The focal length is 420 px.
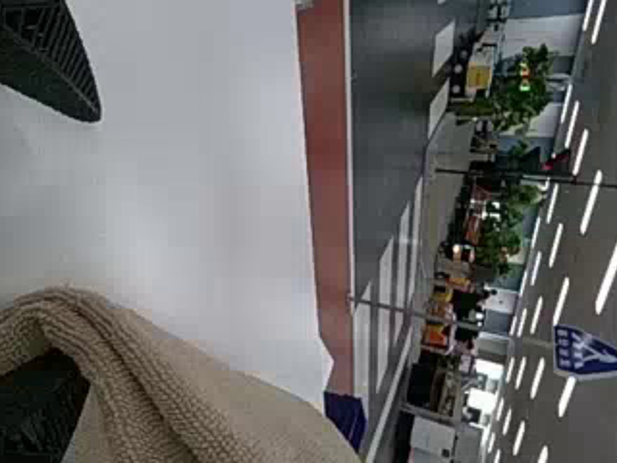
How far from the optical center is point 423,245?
23.005 ft

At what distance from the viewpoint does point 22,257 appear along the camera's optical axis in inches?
6.69

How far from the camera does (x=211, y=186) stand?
28.9cm

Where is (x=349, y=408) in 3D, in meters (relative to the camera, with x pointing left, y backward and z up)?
(-0.213, -2.232, -0.933)

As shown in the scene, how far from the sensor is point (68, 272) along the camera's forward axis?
0.193 meters

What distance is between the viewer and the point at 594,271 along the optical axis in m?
6.780

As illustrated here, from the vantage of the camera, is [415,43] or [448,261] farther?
[448,261]

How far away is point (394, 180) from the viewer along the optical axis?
14.969ft

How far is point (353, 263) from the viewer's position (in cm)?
367.4

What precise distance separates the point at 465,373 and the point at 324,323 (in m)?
6.557

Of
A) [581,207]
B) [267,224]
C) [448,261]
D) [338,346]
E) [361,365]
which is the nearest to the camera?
[267,224]

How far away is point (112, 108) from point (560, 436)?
7663 millimetres

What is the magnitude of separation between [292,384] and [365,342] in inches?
163.47

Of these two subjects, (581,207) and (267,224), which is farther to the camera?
(581,207)

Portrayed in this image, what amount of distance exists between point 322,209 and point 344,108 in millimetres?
706

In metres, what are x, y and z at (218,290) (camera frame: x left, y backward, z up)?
(0.070, -0.319, -0.046)

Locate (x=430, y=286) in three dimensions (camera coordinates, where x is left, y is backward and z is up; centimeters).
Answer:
(-236.3, -841.7, -107.6)

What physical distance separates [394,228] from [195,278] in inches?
186.86

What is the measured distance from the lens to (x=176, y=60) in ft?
0.780

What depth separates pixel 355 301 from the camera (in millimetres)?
3737

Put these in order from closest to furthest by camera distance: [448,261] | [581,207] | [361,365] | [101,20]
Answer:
[101,20], [361,365], [581,207], [448,261]

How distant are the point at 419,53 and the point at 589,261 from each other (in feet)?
15.452
